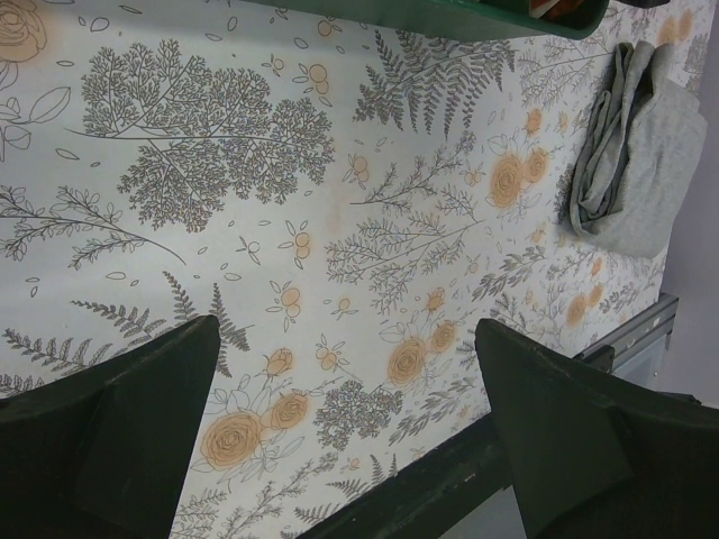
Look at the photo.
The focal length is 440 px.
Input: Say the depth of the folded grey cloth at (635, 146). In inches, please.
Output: 15.7 inches
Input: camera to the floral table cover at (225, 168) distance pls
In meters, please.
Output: 0.233 meters
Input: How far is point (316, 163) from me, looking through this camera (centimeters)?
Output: 26.3 centimeters
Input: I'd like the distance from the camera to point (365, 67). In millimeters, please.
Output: 265 millimeters
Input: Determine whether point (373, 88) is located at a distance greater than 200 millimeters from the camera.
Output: yes
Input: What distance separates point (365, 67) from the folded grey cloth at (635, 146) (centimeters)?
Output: 28.5 centimeters
